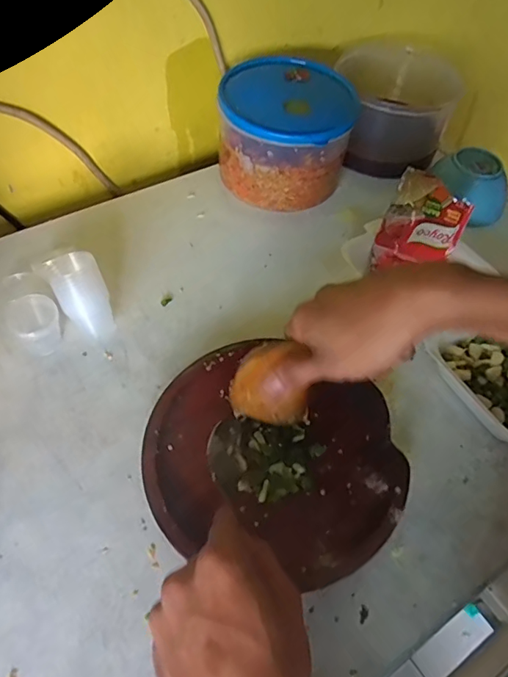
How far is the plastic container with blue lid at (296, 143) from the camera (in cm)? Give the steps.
Opposite edges: (288, 56), (288, 212)
Real span ≈ 17.5 cm
Apparent span = 212 − 56 = 156 px
Focal length ≈ 510 px
Depth = focal length × real span ÷ apparent span = 510 × 17.5 ÷ 156 = 57.2 cm
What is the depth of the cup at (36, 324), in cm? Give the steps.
Opposite edges: (36, 293), (36, 354)
Real span ≈ 5.3 cm
Apparent span = 354 − 293 = 61 px
Depth = focal length × real span ÷ apparent span = 510 × 5.3 ÷ 61 = 44.3 cm
